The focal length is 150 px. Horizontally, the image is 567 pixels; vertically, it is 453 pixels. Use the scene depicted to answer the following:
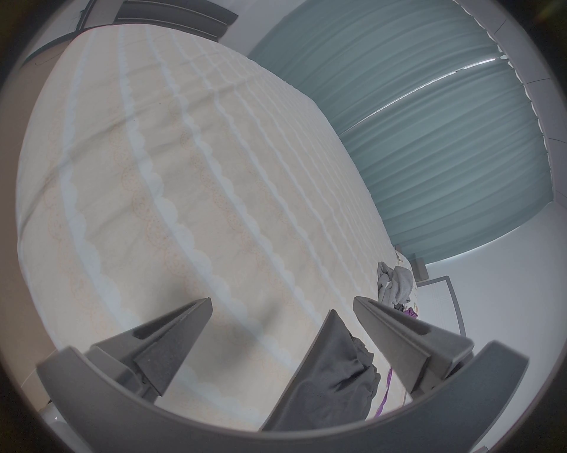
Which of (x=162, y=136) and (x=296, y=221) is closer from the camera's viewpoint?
(x=162, y=136)

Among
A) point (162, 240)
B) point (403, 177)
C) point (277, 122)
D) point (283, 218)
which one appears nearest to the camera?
point (162, 240)

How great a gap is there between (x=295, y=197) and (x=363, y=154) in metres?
1.373

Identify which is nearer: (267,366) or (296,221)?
(267,366)

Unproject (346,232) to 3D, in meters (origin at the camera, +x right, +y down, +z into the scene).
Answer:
(0.173, 0.016, 0.394)

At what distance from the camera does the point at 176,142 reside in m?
0.139

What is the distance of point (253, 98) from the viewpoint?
0.991 feet

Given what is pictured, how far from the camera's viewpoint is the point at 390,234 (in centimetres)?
143.5

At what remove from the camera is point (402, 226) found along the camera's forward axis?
1.329 meters

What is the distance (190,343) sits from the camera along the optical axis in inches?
2.51

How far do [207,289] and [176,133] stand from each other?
0.178 meters

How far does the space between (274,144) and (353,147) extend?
4.352 ft

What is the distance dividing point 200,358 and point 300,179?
317mm

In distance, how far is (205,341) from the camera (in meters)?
0.102

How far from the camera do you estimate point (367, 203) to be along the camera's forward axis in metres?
0.809

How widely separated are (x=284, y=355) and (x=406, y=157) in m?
1.622

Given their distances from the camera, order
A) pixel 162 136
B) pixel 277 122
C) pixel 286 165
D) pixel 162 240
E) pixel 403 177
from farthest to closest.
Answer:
1. pixel 403 177
2. pixel 277 122
3. pixel 286 165
4. pixel 162 136
5. pixel 162 240

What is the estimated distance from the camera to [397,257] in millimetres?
1097

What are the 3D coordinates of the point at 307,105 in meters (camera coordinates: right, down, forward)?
(0.146, -0.691, 0.728)

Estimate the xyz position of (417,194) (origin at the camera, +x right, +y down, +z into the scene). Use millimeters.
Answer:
(1266, -300, 1129)

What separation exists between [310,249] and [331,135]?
0.865 m

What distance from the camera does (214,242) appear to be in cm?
14.2

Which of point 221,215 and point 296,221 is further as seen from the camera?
point 296,221
